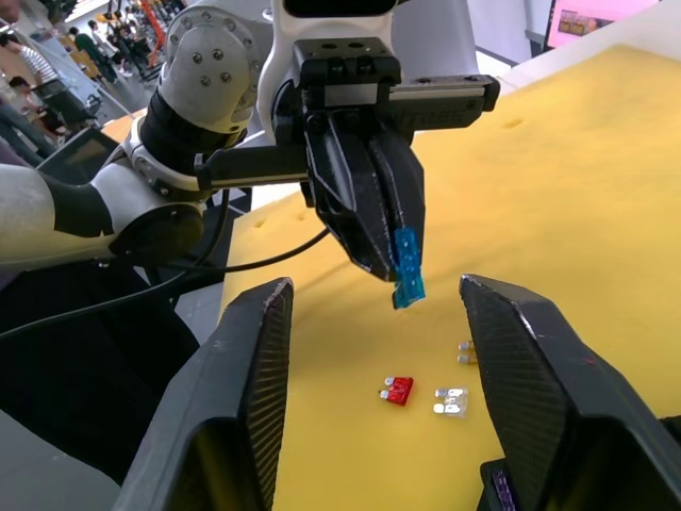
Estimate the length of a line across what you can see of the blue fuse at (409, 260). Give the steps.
True span ≈ 1.9 cm
Opposite edges: (409, 228), (409, 306)
Apparent span = 306 - 228 = 78 px
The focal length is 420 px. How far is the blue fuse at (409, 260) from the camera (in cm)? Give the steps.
Depth = focal length × true span / apparent span = 420 × 1.9 / 78 = 10.2 cm
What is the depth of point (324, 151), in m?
0.13
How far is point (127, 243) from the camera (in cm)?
27.2
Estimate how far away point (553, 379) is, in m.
0.06
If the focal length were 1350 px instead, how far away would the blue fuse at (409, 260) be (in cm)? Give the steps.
Depth = focal length × true span / apparent span = 1350 × 1.9 / 78 = 32.9 cm
